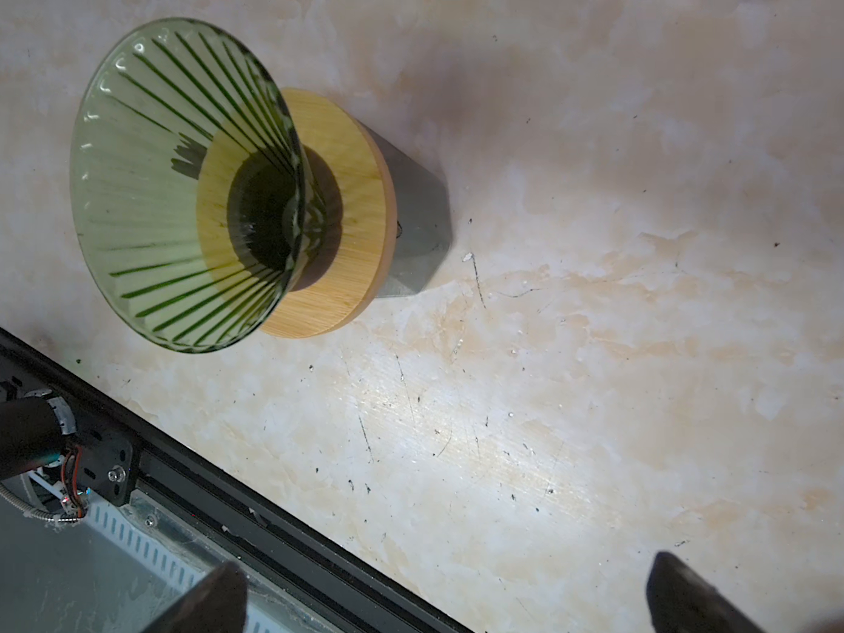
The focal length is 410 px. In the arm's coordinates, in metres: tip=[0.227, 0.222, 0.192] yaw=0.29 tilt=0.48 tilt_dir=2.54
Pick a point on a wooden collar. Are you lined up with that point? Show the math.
Wooden collar: at (366, 207)
Where the gripper would land: (527, 399)
Error right in the picture ≈ -0.055 m
Error up in the picture ≈ 0.096 m
Picture right, in the arm's axes = (cos(yaw), sin(yaw)) = (cos(0.29), sin(0.29)) = (0.958, 0.286)
Picture up, in the arm's axes = (-sin(yaw), cos(yaw)) = (-0.286, 0.958)
Move = error right * picture right + error up * picture up = -0.055 * (0.958, 0.286) + 0.096 * (-0.286, 0.958) = (-0.080, 0.076) m
New position = tip + move = (0.227, 0.222) + (-0.080, 0.076) = (0.147, 0.298) m
Distance to move = sqrt((-0.080)^2 + 0.076^2) = 0.110 m
Lined up (within 0.02 m)? 0.110 >= 0.02, so no
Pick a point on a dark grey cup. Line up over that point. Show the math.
Dark grey cup: at (414, 220)
Where the gripper would land: (527, 399)
Error right in the picture ≈ -0.076 m
Error up in the picture ≈ 0.110 m
Picture right, in the arm's axes = (cos(yaw), sin(yaw)) = (cos(0.29), sin(0.29)) = (0.958, 0.286)
Picture up, in the arm's axes = (-sin(yaw), cos(yaw)) = (-0.286, 0.958)
Move = error right * picture right + error up * picture up = -0.076 * (0.958, 0.286) + 0.110 * (-0.286, 0.958) = (-0.104, 0.084) m
New position = tip + move = (0.227, 0.222) + (-0.104, 0.084) = (0.123, 0.306) m
Distance to move = sqrt((-0.104)^2 + 0.084^2) = 0.134 m
Lined up before the move (within 0.02 m)? 0.134 >= 0.02, so no
